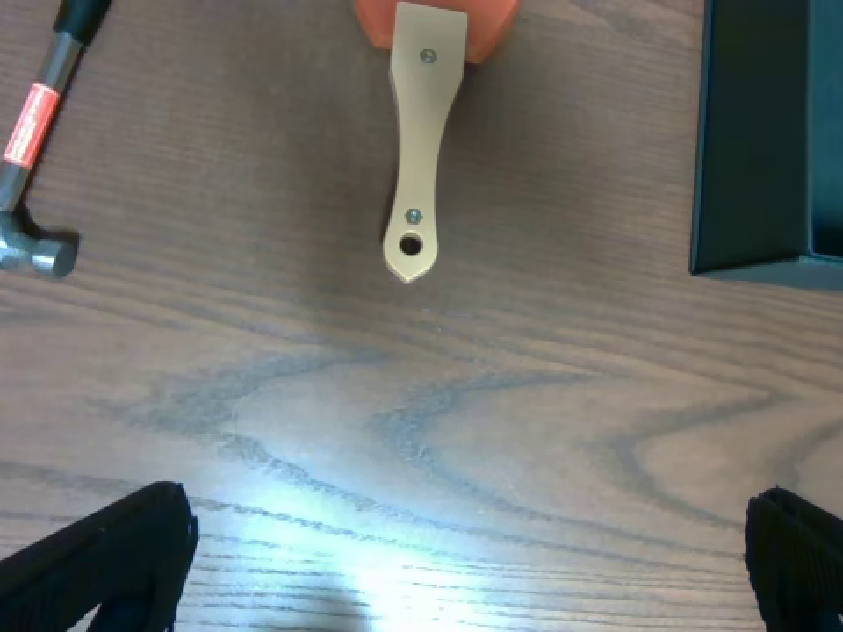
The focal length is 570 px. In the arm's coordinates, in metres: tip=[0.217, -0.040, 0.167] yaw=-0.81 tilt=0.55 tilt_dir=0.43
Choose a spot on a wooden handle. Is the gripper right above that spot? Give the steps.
Wooden handle: at (429, 37)
Going straight down, the gripper lands at: (396, 409)
Offset right in the picture: about 0.010 m
Offset up in the picture: about 0.173 m
Picture right, in the arm's axes = (cos(yaw), sin(yaw)) = (cos(-0.81), sin(-0.81)) = (0.689, -0.724)
Picture up, in the arm's axes = (-sin(yaw), cos(yaw)) = (0.724, 0.689)
Move = offset right * picture right + offset up * picture up = 0.010 * (0.689, -0.724) + 0.173 * (0.724, 0.689) = (0.132, 0.112) m
Target = tip + move = (0.217, -0.040) + (0.132, 0.112) = (0.349, 0.072) m
Length of the move = sqrt(0.132^2 + 0.112^2) = 0.173 m
Lined up (within 0.02 m)? 0.173 >= 0.02, so no
